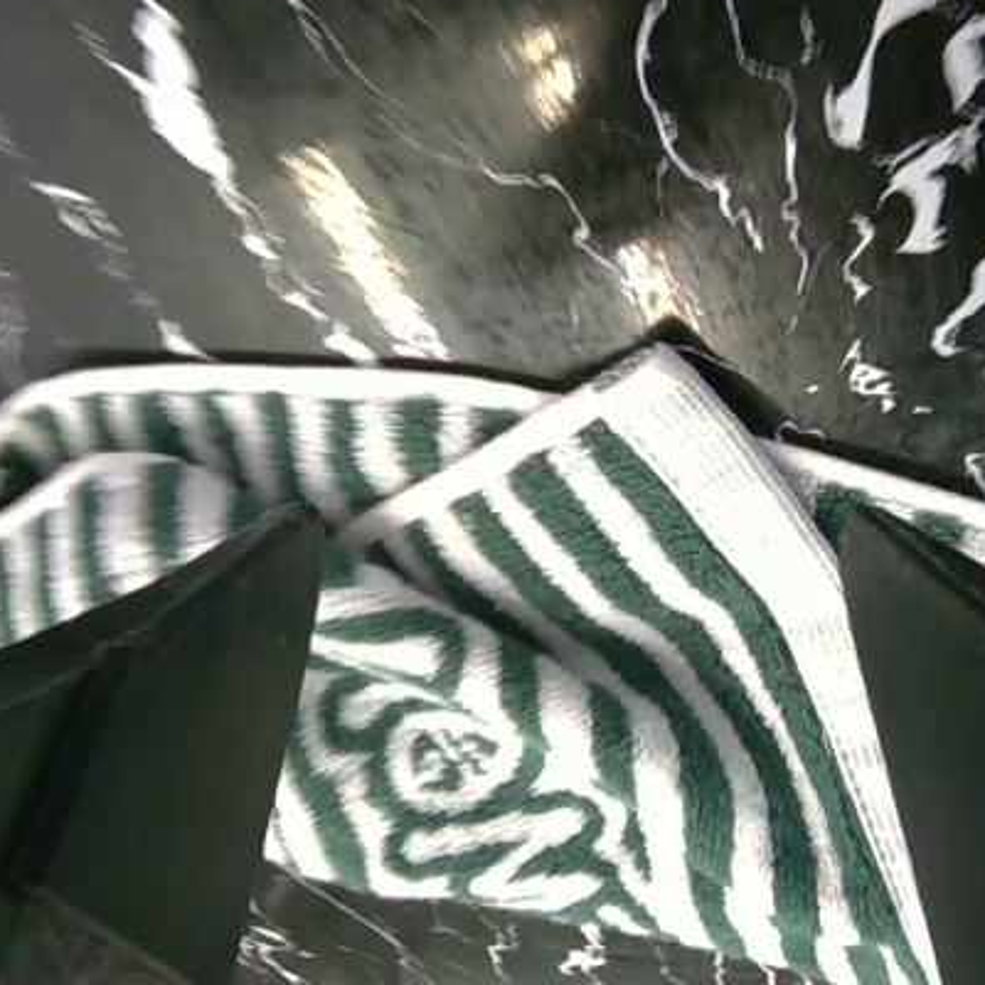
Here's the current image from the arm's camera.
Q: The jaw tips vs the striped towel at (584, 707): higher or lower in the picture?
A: higher
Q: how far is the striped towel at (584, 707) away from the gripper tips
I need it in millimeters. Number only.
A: 64
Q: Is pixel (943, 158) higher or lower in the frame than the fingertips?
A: higher
